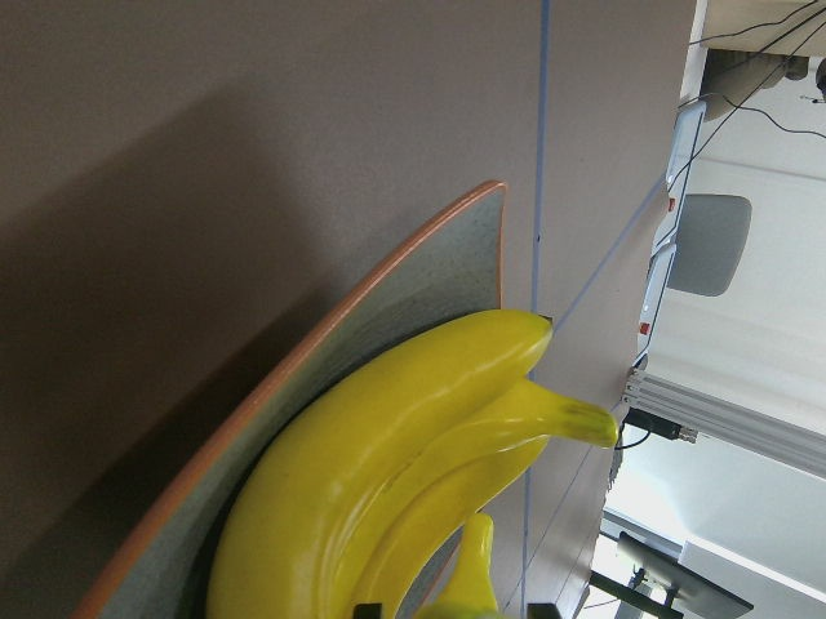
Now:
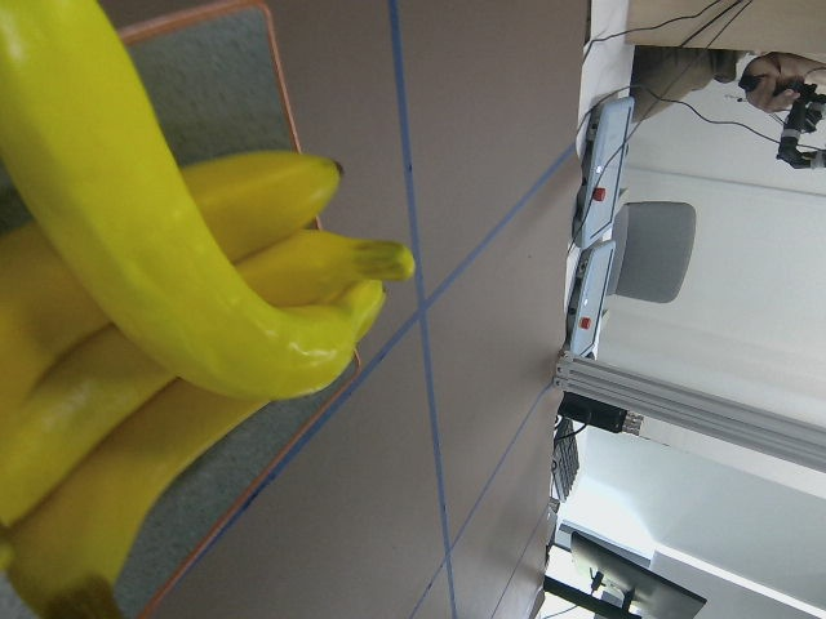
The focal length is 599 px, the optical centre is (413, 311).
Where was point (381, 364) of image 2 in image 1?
hidden
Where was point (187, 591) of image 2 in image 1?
out of view
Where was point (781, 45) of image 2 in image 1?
out of view
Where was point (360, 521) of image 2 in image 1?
hidden
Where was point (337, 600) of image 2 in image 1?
out of view
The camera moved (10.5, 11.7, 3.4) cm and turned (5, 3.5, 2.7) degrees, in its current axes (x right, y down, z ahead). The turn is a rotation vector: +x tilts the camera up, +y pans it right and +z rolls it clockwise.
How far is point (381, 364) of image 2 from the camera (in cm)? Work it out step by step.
Same point in image 1: hidden, so can't triangulate
Depth ≈ 54.9 cm
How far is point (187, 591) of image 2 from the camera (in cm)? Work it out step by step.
Same point in image 1: out of view, so can't triangulate
Depth ≈ 39.2 cm
